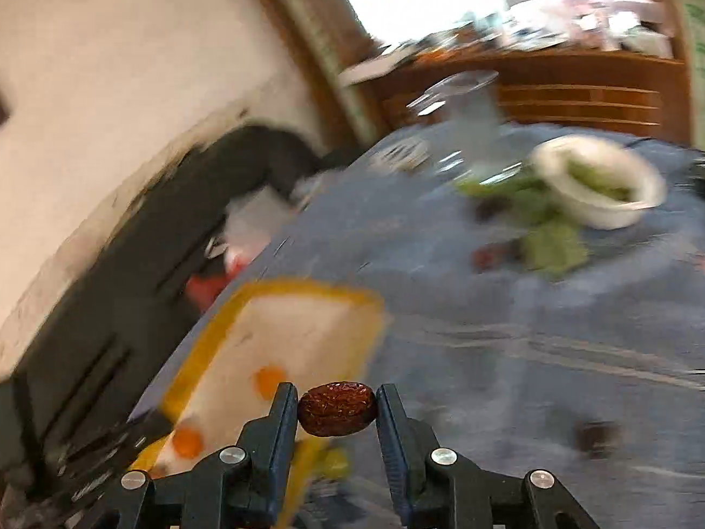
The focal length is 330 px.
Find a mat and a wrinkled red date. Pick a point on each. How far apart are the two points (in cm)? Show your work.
Mat: at (306, 323), depth ≈ 37.3 cm
Wrinkled red date: at (337, 409), depth ≈ 12.3 cm
Gap across the image ≈ 3.8 cm
Depth gap = 37.3 - 12.3 = 25.0 cm
Total distance = sqrt(gap across the image^2 + depth gap^2) = sqrt(3.8^2 + 25.0^2) = 25.3 cm
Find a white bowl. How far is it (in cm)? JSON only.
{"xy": [603, 183], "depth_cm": 25.6}
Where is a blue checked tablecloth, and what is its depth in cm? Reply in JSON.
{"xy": [581, 355], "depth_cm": 20.6}
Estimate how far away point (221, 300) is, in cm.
48.4
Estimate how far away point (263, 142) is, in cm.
119.4
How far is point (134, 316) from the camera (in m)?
0.939
